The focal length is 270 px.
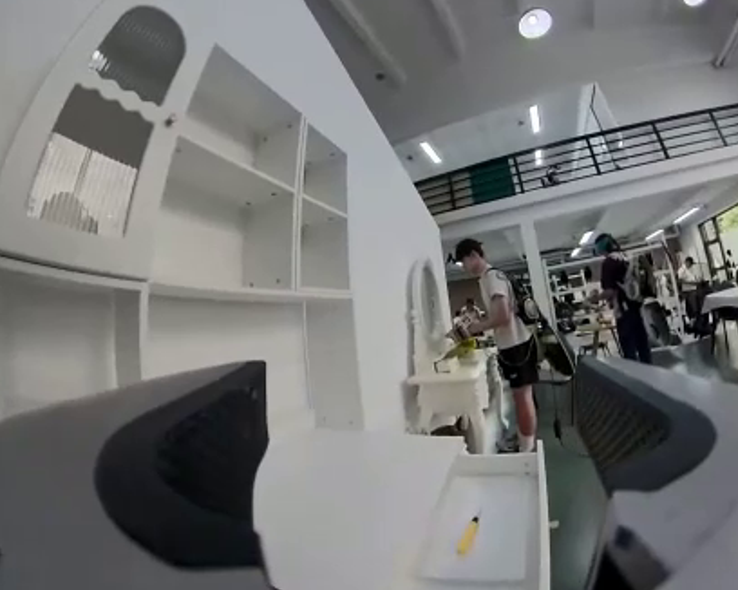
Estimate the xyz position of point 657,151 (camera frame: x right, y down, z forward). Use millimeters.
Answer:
(4493, -2061, 2394)

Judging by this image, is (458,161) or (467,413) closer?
(467,413)

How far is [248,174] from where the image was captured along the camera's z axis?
2.278 feet

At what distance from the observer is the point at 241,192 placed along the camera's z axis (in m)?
0.804

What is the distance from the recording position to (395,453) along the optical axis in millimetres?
830

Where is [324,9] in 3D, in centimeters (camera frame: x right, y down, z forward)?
(-100.6, -451.2, 302.3)

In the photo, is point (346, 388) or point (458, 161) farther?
point (458, 161)

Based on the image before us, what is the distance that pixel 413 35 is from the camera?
3581 millimetres

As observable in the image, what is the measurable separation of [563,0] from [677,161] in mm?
3521

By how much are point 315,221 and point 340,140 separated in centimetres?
68.9

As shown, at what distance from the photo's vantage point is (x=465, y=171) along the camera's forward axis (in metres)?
4.295

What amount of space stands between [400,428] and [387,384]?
0.311 m

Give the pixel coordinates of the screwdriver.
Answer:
(465, 534)

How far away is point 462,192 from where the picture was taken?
14.460 ft

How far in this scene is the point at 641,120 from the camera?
259.8 cm

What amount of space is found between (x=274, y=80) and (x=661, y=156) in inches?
213.02

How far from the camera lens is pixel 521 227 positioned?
371.4 cm

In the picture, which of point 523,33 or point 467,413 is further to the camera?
point 523,33
